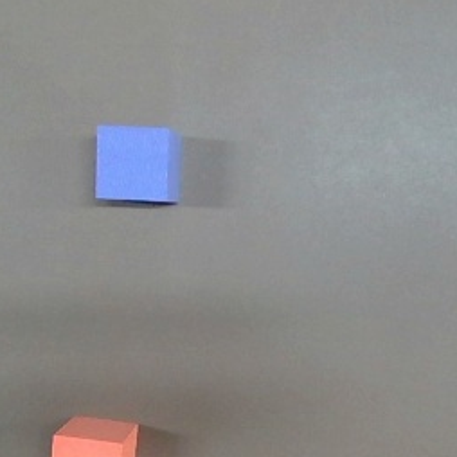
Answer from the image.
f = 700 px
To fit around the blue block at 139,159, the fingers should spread 69 millimetres.
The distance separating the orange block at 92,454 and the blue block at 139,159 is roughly 257 millimetres.
